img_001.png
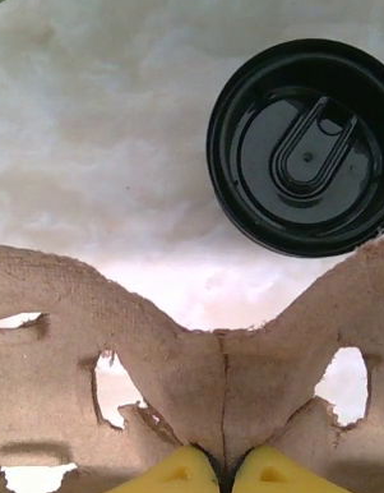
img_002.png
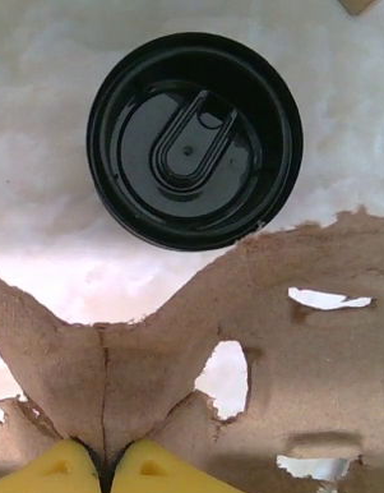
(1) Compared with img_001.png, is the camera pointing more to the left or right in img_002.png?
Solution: right
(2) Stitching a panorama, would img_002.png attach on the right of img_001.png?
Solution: yes
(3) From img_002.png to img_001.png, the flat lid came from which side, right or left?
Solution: left
